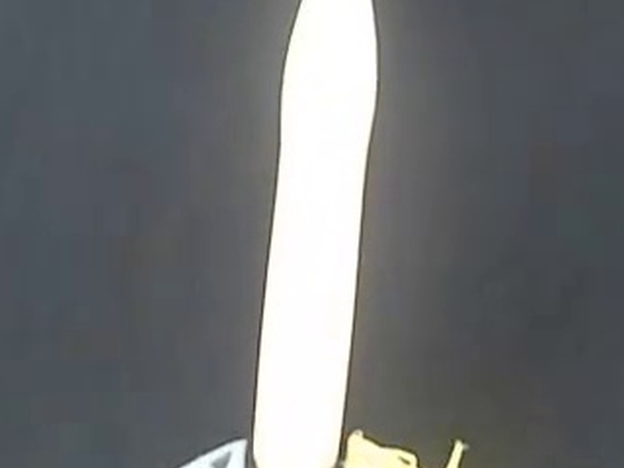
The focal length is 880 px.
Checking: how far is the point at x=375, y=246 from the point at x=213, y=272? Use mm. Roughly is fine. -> about 52 millimeters
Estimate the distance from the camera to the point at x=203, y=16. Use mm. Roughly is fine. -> about 266 millimeters
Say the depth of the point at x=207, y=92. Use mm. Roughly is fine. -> about 265 millimeters
